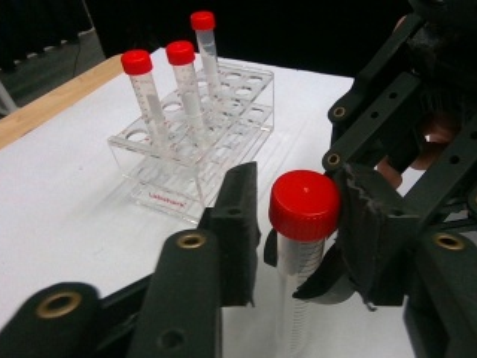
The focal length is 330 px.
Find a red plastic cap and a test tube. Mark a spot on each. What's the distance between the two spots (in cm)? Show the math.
Red plastic cap: at (181, 49), depth ≈ 24.2 cm
Test tube: at (134, 58), depth ≈ 23.3 cm
Gap across the image ≈ 3.3 cm
Depth gap = 24.2 - 23.3 = 0.9 cm
Distance = √(gap across the image² + depth gap²) = √(3.3² + 0.9²) = 3.4 cm
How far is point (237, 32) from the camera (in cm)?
107.1
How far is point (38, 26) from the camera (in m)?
1.954
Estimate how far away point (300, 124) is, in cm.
39.0
